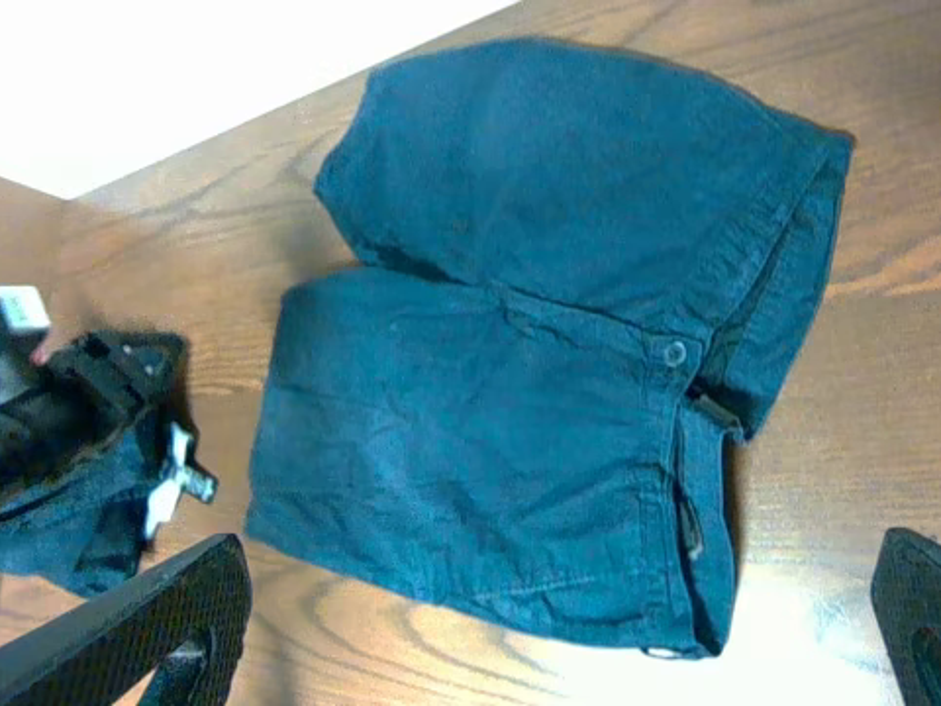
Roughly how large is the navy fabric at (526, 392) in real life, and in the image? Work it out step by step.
Physical size ≈ 48.2 cm
Edges: (466, 610), (620, 53)
Size in pixels = √((620 − 466)² + (610 − 53)²) = 578 px
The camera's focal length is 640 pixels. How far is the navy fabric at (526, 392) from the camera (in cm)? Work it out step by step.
Depth = focal length × physical size / size in pixels = 640 × 48.2 / 578 = 53.4 cm
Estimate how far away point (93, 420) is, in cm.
44.6
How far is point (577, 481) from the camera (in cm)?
49.1
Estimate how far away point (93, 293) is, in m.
0.889
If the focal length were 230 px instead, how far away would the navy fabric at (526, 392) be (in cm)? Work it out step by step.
Depth = focal length × physical size / size in pixels = 230 × 48.2 / 578 = 19.2 cm
